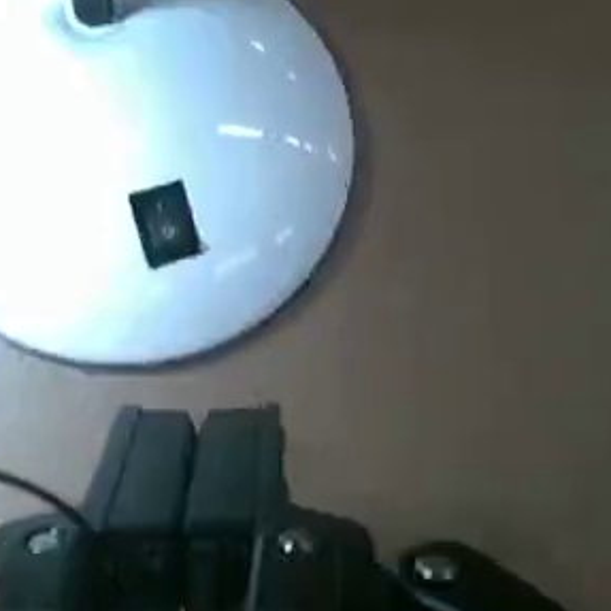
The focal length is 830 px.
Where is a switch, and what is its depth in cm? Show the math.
Pixel: (164, 224)
Edges: (155, 188), (176, 260)
Span in the image = sqrt((176 - 155)^2 + (260 - 188)^2) = 75 px
Actual span: about 2.2 cm
Depth = focal length * actual span / span in the image = 830 * 2.2 / 75 = 24.3 cm
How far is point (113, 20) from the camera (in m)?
0.251
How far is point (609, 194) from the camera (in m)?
0.273
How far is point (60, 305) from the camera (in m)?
0.235
